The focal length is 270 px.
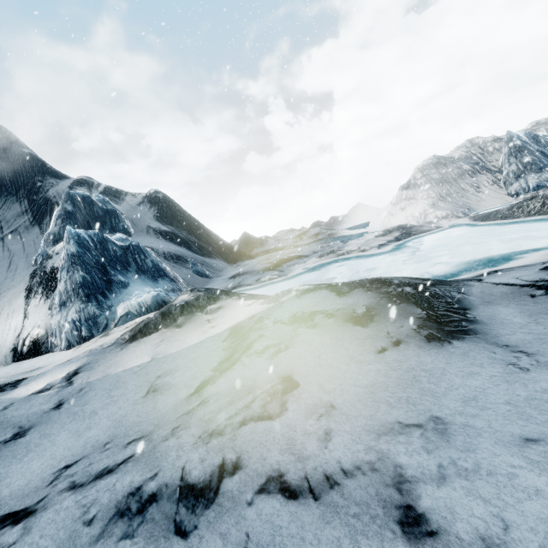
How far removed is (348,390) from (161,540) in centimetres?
235

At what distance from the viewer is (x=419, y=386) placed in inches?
128

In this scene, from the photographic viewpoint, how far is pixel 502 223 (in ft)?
43.4

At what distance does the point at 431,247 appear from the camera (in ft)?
43.2

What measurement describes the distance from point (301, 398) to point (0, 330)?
55.2ft

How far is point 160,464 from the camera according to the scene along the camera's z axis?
306 cm

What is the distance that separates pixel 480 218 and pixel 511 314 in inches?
530

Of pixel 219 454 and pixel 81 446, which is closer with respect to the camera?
pixel 219 454

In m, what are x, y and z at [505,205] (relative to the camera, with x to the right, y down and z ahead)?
(15.92, -4.74, 18.83)

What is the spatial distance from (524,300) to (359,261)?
9.66 m

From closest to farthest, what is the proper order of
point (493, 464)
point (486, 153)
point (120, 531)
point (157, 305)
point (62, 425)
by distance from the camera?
point (493, 464) < point (120, 531) < point (62, 425) < point (157, 305) < point (486, 153)

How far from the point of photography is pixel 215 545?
219 cm

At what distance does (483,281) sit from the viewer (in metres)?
6.16

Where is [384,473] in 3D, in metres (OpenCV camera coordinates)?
(0.93, 1.68, 2.31)

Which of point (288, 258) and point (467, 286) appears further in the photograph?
point (288, 258)

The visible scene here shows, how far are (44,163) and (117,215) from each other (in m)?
17.4

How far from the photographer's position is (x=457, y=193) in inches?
854

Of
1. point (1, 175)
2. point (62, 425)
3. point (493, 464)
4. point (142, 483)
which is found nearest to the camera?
point (493, 464)

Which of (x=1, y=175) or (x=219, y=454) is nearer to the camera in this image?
(x=219, y=454)

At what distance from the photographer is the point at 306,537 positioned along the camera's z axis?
2066 millimetres

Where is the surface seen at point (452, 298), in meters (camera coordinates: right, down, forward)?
(3.55, 0.48, 5.45)

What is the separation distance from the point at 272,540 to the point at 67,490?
2.65 metres

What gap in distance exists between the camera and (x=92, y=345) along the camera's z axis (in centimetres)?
1002
